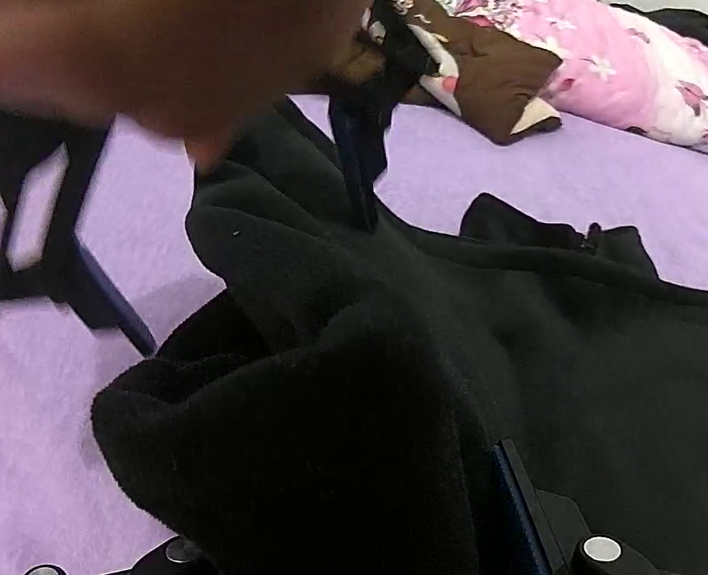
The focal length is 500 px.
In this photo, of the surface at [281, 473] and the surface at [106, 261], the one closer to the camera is the surface at [281, 473].
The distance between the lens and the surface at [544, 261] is 36.2 cm.
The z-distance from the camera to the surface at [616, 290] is 35.3 cm.
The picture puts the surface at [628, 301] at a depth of 34.8 cm.
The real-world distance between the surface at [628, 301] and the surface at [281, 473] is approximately 36.2 cm.
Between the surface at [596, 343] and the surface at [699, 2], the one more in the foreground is the surface at [596, 343].
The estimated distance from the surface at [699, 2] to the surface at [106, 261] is 139.8 cm.
